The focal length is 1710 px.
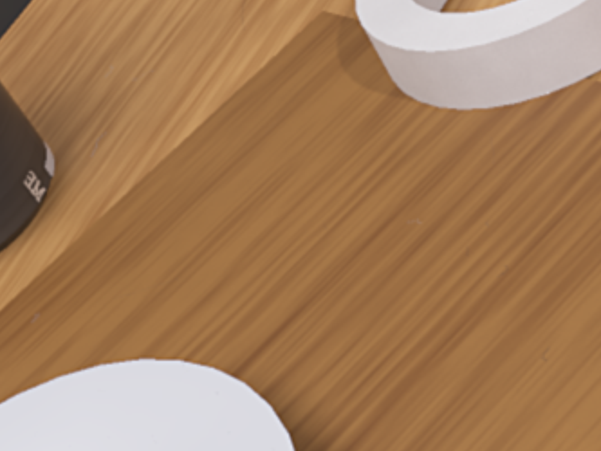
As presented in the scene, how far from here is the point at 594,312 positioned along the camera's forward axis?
0.443 m

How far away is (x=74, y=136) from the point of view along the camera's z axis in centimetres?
64.7

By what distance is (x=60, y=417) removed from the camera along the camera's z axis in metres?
0.492

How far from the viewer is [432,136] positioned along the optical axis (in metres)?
0.535

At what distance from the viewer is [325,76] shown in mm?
590

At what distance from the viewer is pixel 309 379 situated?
476mm

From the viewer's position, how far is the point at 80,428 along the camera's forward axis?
0.487 metres

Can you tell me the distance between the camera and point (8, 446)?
494 millimetres

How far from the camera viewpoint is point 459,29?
0.526 metres
